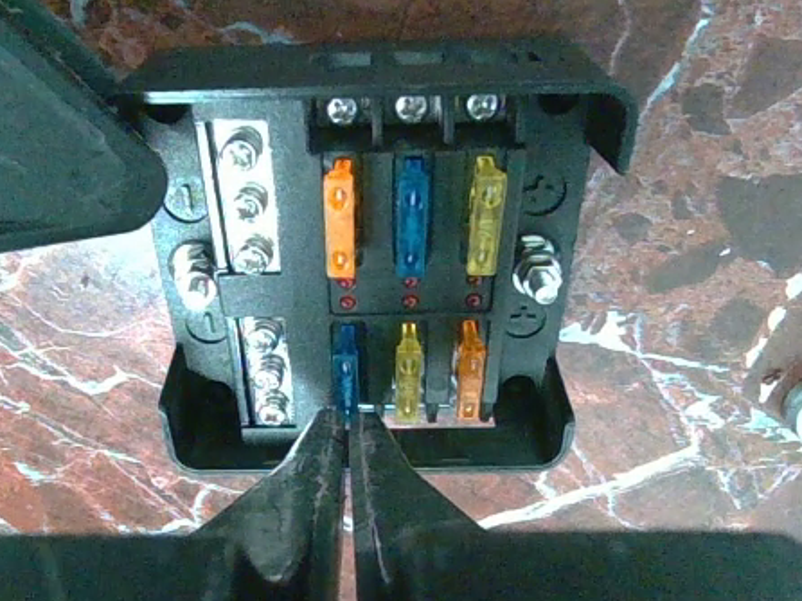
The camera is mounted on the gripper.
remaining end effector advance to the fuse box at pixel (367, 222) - 16 mm
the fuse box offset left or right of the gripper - right: 8 mm
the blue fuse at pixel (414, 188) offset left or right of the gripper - right: 16 mm
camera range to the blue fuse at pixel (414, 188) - 119 mm
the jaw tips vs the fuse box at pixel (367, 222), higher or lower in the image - lower
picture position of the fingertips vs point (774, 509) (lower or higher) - higher
